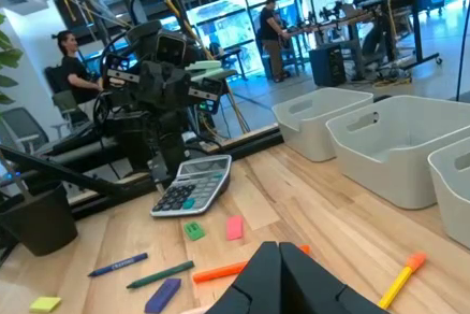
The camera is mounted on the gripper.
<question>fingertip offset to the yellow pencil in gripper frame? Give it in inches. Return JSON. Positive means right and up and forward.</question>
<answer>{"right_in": 5.8, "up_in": -4.5, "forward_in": 7.4}</answer>
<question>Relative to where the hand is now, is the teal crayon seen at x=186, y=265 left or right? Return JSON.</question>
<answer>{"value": "left"}</answer>
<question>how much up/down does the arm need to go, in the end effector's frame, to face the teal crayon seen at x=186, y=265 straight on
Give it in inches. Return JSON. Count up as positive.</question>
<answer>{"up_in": -7.0}</answer>
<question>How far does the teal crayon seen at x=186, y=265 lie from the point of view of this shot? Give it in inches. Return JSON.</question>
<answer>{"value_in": 17.1}</answer>
